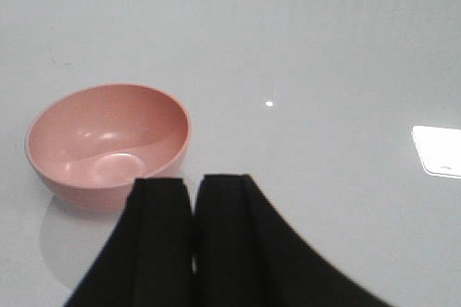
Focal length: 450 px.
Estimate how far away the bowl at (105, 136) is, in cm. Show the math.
True size ≈ 13.1 cm
Edges: (44, 183), (174, 100)
Apparent size = √((174 − 44)² + (183 − 100)²) = 154 px
Distance = focal length × true size ÷ apparent size = 450 × 13.1 ÷ 154 = 38.3 cm
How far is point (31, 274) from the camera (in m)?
0.332
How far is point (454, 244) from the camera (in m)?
0.349
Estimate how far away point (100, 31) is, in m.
0.649
